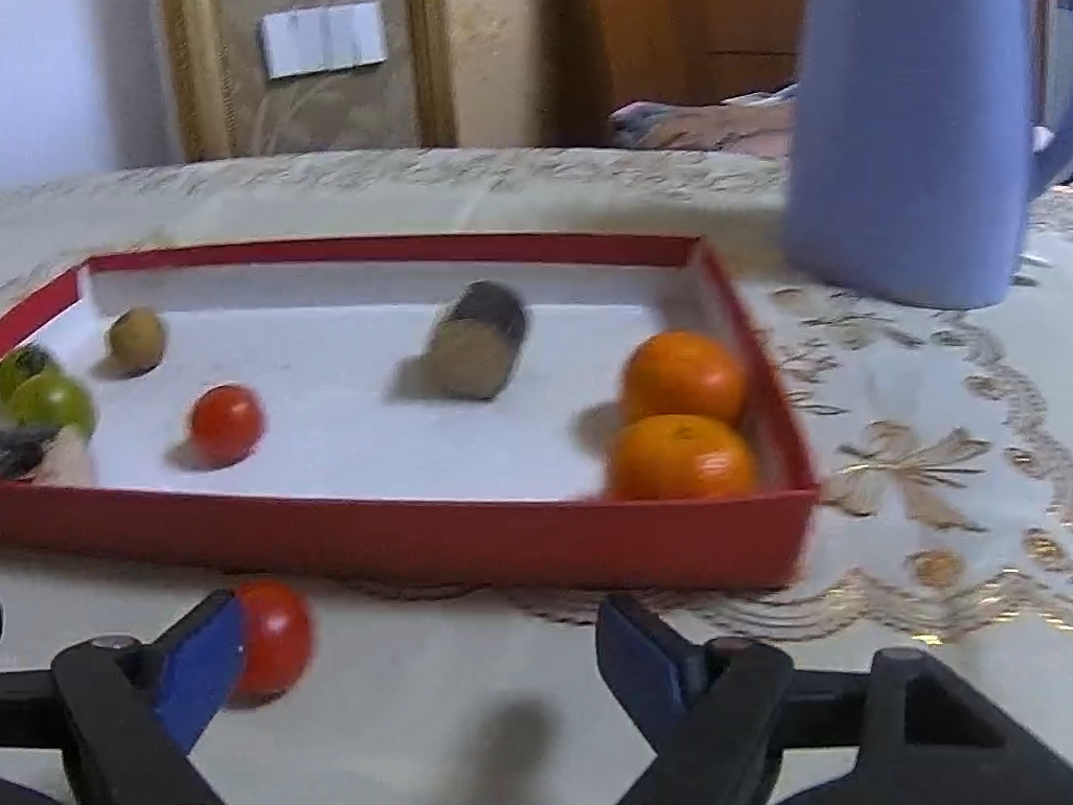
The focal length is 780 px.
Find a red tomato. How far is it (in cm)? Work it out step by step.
Position in the image: (223, 424)
Edge pixels: (211, 388), (240, 460)
Apparent span = √((240 − 211)² + (460 − 388)²) = 78 px
Real span ≈ 2.7 cm
Depth = focal length × real span / apparent span = 780 × 2.7 / 78 = 27.0 cm
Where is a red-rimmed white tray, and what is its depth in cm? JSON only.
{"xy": [368, 476], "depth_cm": 25.9}
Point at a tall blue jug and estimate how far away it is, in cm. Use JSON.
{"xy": [920, 169], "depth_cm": 32.1}
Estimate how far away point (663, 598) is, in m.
0.200
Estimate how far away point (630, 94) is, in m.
1.145
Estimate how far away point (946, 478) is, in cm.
22.5
